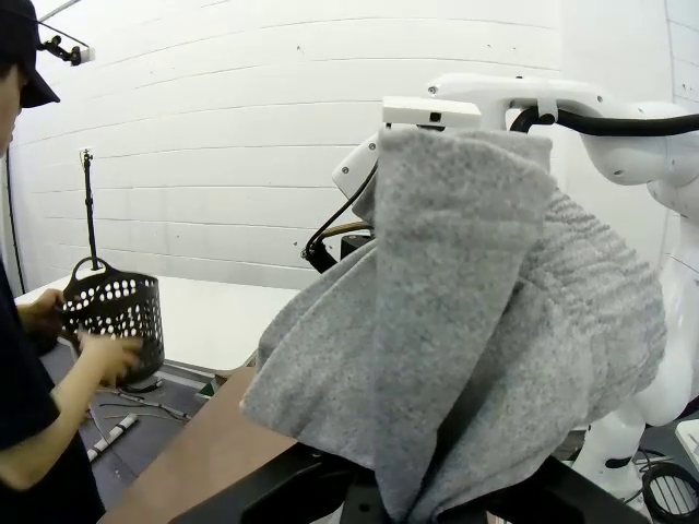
**Question:** Check whether the distance from the camera to the grey fabric @ [470, 328] exceeds 1 inch. If it isn't there, say "not visible".
**Answer:** Yes

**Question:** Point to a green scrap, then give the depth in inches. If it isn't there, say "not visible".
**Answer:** not visible

**Question:** Can you measure point [130, 238] to point [134, 64]?
**Answer:** The distance is about 39.3 inches.

**Question:** in the picture how much farther away point [600, 33] is than point [402, 373]
**Answer:** 46.8 inches more distance.

